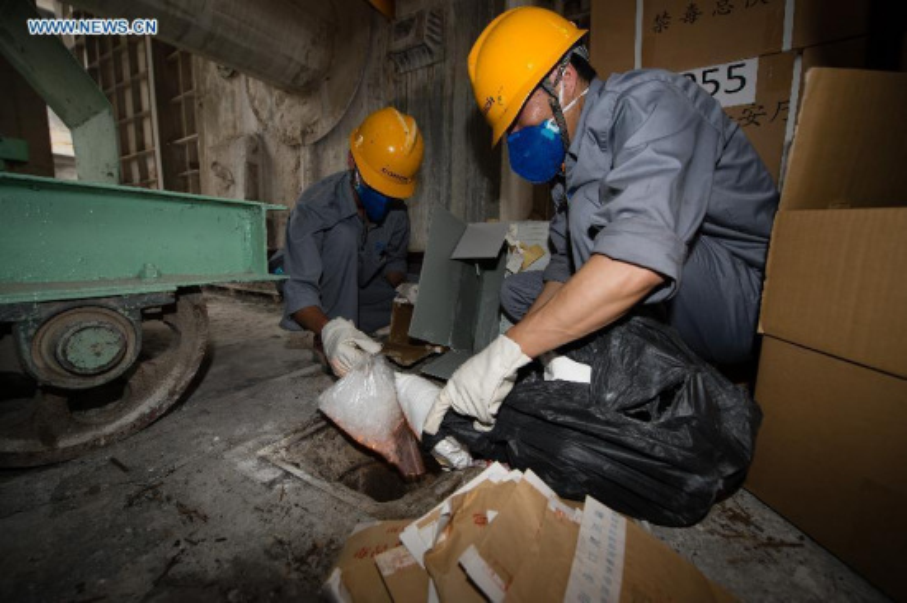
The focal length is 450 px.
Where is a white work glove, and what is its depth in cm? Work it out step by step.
Location: (480, 384)
Opposite edges: (431, 434), (518, 346)
Apparent size = √((518 − 431)² + (434 − 346)²) = 124 px
Actual size ≈ 22.4 cm
Depth = focal length × actual size / apparent size = 450 × 22.4 / 124 = 81.3 cm
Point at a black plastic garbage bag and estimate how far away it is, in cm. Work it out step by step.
Location: (629, 429)
Opposite edges: (444, 422), (754, 432)
Apparent size = √((754 − 444)² + (432 − 422)²) = 310 px
Actual size ≈ 52.0 cm
Depth = focal length × actual size / apparent size = 450 × 52.0 / 310 = 75.5 cm
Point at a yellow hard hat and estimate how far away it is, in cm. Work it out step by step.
Location: (516, 61)
Opposite edges: (482, 112), (549, 10)
Apparent size = √((549 − 482)² + (112 − 10)²) = 122 px
Actual size ≈ 24.6 cm
Depth = focal length × actual size / apparent size = 450 × 24.6 / 122 = 90.7 cm
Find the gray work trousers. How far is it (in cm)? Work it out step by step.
Location: (693, 305)
Opposite edges: (502, 289), (756, 308)
Apparent size = √((756 − 502)² + (308 − 289)²) = 255 px
Actual size ≈ 52.9 cm
Depth = focal length × actual size / apparent size = 450 × 52.9 / 255 = 93.4 cm
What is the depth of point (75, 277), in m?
0.938
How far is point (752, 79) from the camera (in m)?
1.224
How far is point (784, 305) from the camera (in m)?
0.770
